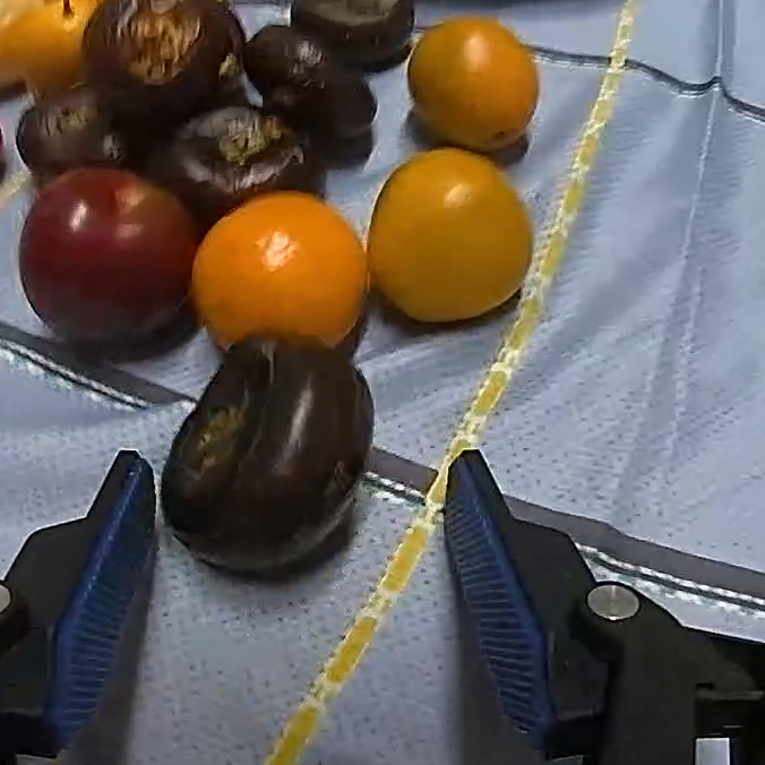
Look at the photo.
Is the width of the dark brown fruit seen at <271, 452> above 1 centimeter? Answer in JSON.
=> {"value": true}
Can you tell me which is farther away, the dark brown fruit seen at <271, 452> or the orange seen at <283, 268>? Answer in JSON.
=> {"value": "orange"}
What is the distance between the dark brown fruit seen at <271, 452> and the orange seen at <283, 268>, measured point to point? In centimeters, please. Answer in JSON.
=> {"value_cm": 4.3}
